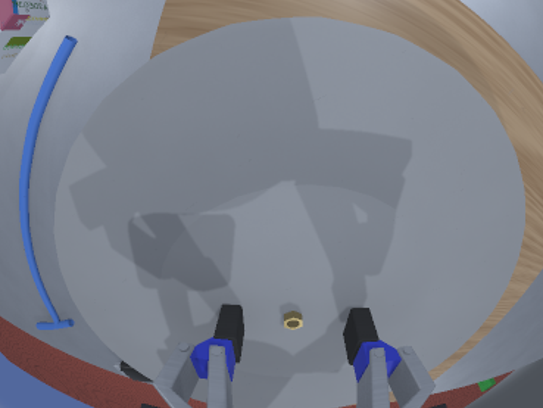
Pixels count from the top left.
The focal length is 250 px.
- From the wrist camera view, is the plug on the gripper's left side?
Options: No | Yes
- Yes
- left or right of the gripper, the point at (99, 351)?
Options: left | right
- left
- Sideways adjustment for the plate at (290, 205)?
- Left by 0.4 centimetres.
- By how much, and which way, is the nut off to the side of the gripper?
- Left by 0.1 centimetres.
- How far off is the plug from whoever took this picture?
Options: 9.4 centimetres | 16.7 centimetres
- 16.7 centimetres
- how far from the point at (284, 371) are the gripper tips right now
Options: 2.4 centimetres | 4.0 centimetres | 6.8 centimetres
- 6.8 centimetres
- What's the distance from my viewpoint to the plate?
Options: 22.0 centimetres | 9.6 centimetres | 14.6 centimetres
- 9.6 centimetres
